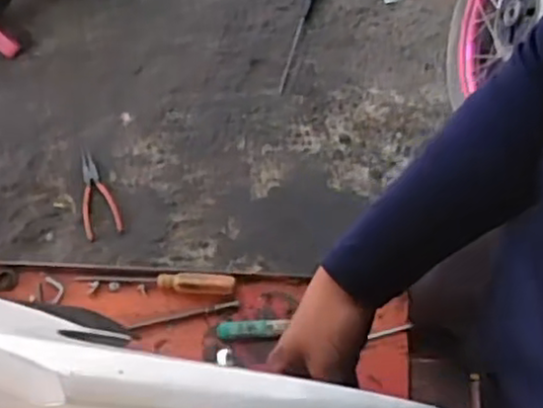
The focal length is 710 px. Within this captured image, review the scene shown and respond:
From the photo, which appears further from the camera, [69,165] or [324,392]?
[69,165]

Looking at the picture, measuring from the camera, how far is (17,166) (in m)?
1.583

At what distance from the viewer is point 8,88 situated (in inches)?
64.97

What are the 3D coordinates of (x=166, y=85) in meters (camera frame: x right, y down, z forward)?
(-0.243, -0.274, 1.648)

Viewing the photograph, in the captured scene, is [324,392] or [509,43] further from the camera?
[509,43]

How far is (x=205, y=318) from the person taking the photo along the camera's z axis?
1.049 metres

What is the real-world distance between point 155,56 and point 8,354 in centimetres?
133.6

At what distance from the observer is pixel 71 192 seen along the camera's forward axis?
1.553 meters

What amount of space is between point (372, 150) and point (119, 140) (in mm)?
569

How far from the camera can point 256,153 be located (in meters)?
1.598

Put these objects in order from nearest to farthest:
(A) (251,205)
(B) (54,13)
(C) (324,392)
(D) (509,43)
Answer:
(C) (324,392)
(D) (509,43)
(A) (251,205)
(B) (54,13)

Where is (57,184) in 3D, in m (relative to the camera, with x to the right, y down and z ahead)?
(-0.479, -0.044, 1.584)

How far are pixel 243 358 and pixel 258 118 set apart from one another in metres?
0.726

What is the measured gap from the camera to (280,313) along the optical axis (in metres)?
1.052

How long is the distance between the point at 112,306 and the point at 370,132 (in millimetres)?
785

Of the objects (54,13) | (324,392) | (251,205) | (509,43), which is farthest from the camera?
(54,13)

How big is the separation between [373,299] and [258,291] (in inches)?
20.15

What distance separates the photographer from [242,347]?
103.2 cm

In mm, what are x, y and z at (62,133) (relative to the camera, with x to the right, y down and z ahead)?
(-474, -159, 1608)

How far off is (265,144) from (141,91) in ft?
1.039

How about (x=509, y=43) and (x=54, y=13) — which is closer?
(x=509, y=43)

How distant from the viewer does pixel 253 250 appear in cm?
152.5

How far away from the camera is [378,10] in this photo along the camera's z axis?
1.707 metres
